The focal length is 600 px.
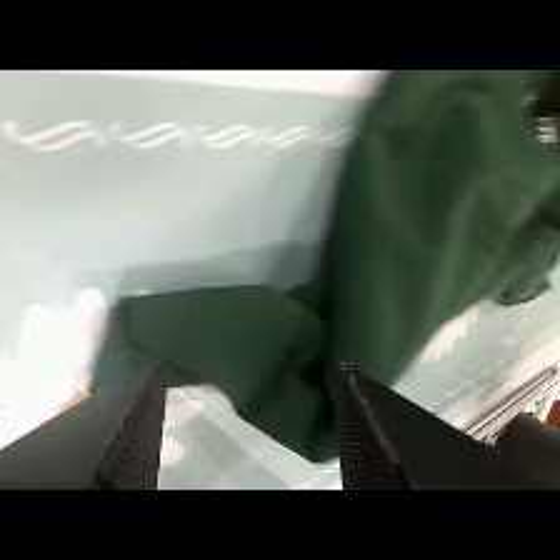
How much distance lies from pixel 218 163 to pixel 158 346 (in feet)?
0.249

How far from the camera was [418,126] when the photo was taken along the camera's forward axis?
315 mm

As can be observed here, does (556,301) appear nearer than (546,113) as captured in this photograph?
No

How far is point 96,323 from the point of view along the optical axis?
22.2cm

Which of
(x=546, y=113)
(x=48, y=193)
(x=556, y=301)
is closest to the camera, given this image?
(x=48, y=193)

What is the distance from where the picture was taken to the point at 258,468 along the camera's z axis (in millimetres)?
346

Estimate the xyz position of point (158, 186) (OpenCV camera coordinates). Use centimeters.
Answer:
(-3.8, -3.8, 22.0)

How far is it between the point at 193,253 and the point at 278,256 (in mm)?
54

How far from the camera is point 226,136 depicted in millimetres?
236

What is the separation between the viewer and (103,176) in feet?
0.666

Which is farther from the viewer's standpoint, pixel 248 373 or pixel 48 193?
pixel 248 373

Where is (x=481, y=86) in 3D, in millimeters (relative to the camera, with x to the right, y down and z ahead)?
(121, -112, 329)

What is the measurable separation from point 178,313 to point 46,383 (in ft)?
0.185

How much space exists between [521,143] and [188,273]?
0.734 ft

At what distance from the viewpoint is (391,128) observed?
30.4cm

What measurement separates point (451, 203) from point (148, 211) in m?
0.169

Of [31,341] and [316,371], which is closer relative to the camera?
[31,341]

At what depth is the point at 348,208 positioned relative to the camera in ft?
0.988

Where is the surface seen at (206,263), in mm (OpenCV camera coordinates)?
(-23, -11, 252)

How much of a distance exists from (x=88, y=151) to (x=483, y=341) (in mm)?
442

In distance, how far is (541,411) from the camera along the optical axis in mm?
783

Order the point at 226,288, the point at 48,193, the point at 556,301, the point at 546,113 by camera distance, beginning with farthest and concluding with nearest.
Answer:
the point at 556,301
the point at 546,113
the point at 226,288
the point at 48,193

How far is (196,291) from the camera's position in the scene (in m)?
0.251
